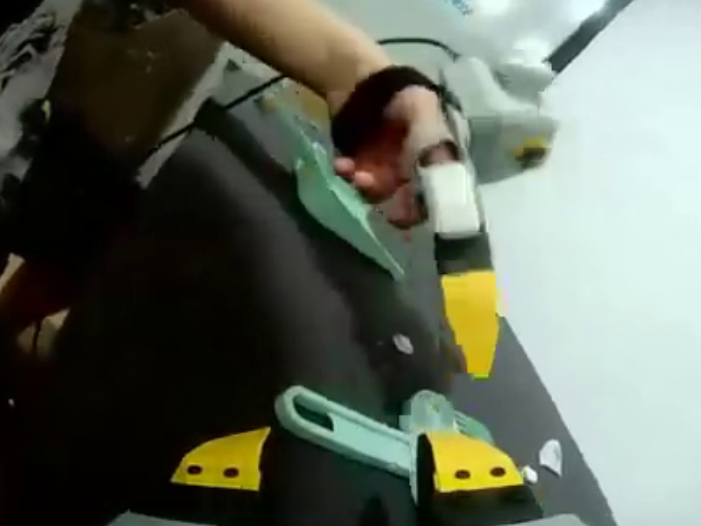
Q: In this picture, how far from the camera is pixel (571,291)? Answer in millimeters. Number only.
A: 667
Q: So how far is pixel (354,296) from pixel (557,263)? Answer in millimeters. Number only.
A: 636
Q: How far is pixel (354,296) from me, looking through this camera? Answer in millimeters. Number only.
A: 275
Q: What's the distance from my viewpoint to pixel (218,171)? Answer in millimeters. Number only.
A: 260
